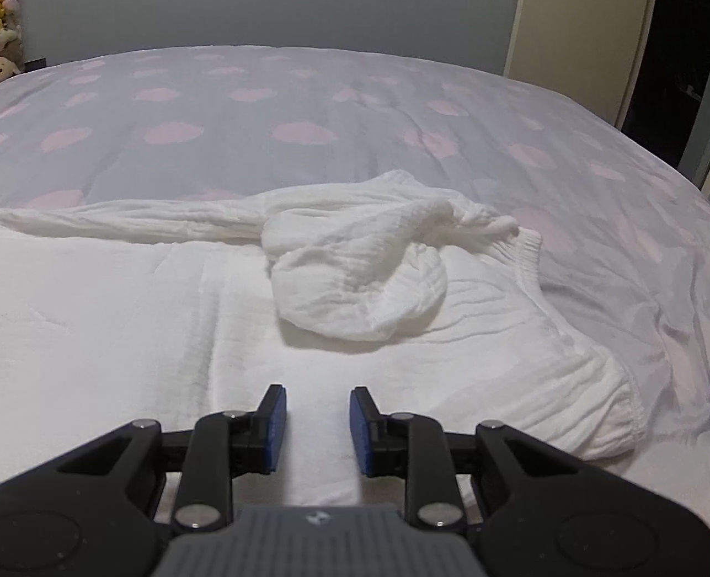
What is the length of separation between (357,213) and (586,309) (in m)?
0.18

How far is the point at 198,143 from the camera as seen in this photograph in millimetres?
389

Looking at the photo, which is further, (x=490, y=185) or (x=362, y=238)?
(x=490, y=185)

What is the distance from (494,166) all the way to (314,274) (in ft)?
1.06

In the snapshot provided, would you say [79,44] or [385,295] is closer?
[385,295]

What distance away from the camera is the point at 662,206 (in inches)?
18.57

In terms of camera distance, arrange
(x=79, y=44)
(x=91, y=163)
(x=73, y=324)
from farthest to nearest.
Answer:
1. (x=79, y=44)
2. (x=91, y=163)
3. (x=73, y=324)

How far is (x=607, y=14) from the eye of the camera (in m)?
1.35

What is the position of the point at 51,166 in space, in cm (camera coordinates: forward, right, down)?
(33.2, -31.3, -13.1)

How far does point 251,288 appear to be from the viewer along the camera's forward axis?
239 mm

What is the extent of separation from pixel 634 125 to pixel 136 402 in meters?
3.03

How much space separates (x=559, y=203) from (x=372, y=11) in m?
1.50

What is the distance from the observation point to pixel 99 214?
27.6cm

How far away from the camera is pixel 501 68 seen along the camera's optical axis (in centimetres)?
160.6

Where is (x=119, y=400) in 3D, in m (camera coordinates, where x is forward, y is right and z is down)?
(0.169, -0.111, 0.053)

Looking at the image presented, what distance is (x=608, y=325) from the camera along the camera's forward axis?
25.9 centimetres

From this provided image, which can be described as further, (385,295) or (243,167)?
(243,167)

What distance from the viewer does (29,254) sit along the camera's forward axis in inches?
9.15

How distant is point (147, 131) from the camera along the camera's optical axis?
40.6cm

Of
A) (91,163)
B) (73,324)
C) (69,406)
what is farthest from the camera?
(91,163)

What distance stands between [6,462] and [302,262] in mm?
181

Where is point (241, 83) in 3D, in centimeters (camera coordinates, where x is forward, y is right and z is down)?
(58.3, -17.5, -32.8)

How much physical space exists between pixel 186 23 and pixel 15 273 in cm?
168.5
